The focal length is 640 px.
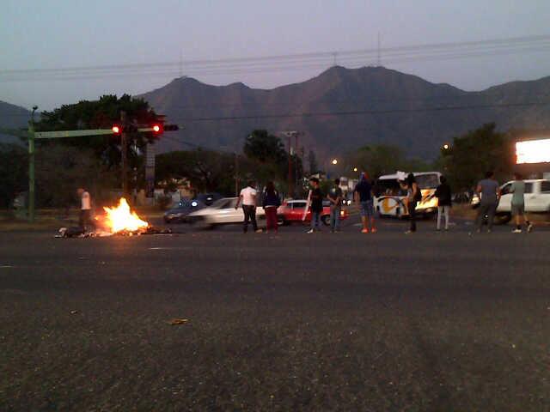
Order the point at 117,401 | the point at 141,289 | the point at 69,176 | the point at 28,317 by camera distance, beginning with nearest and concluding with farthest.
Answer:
the point at 117,401 < the point at 28,317 < the point at 141,289 < the point at 69,176

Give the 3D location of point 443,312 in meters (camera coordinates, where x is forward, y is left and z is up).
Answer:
(7.02, -1.85, -1.16)

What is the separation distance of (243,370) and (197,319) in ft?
6.09

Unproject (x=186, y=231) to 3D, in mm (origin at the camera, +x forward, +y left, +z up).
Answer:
(24234, 3327, -957)

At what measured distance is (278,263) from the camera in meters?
11.3

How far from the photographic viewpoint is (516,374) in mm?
4879

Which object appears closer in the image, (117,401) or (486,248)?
(117,401)

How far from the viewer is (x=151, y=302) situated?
25.8 ft

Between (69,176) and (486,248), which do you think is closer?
(486,248)

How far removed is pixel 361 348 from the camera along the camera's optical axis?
5629 millimetres

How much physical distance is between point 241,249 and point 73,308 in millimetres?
6362

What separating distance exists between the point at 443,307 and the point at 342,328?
1539 millimetres

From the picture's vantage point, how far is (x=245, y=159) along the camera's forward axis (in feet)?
246

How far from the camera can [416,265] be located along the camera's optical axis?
34.8 feet

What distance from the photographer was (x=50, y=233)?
23.3m

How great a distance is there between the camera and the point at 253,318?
6844 mm

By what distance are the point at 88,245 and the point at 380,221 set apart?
18901 millimetres

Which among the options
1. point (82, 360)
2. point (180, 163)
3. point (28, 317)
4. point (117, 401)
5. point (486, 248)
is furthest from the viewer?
point (180, 163)

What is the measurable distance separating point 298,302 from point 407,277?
94.6 inches

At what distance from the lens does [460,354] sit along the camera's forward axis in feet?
17.8

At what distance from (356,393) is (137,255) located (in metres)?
9.01

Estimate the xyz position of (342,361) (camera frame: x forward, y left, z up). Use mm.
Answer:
(5246, -552, -1275)

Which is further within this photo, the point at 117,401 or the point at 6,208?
the point at 6,208
